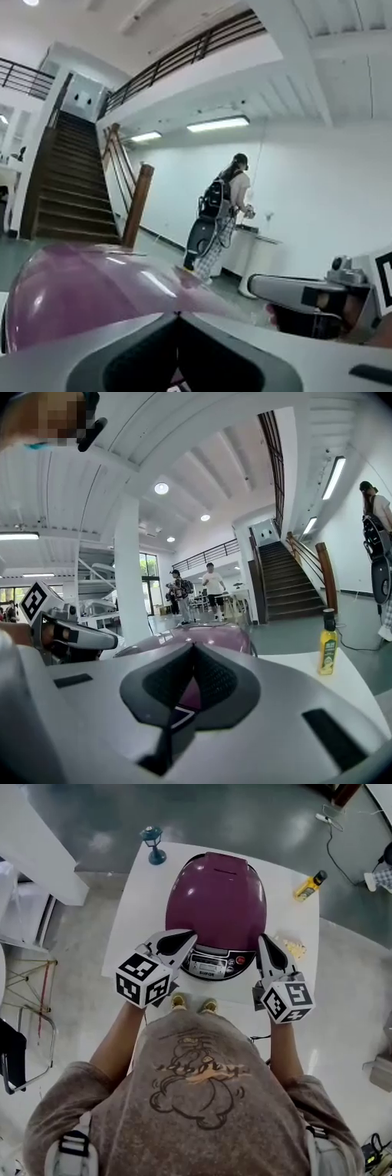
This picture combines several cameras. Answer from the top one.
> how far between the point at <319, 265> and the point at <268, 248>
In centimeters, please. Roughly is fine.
~67 cm
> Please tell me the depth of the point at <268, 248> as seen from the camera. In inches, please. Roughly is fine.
~89 in
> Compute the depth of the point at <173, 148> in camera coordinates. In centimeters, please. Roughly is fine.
~444 cm
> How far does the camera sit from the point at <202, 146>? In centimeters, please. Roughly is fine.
~384 cm
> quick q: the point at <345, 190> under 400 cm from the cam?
yes
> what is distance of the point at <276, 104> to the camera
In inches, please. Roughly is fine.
~104 in
